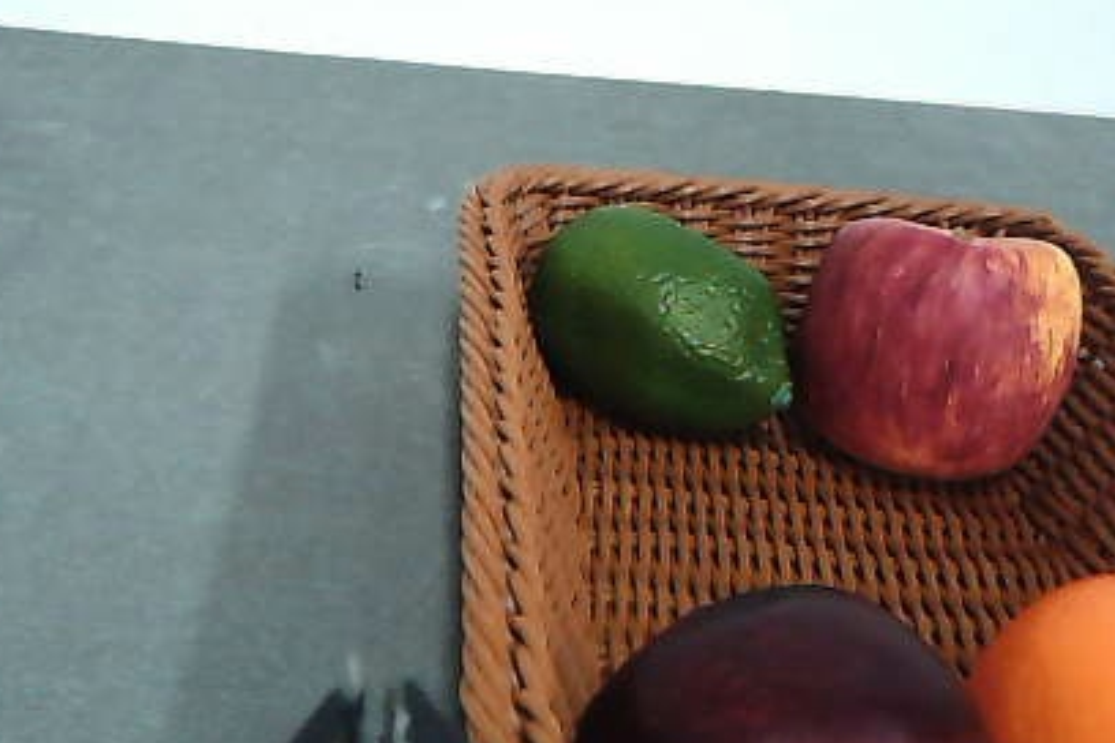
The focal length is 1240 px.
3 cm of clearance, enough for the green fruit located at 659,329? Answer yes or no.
no
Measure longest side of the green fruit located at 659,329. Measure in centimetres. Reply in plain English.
Physically, the green fruit located at 659,329 is about 8.1 cm in length.
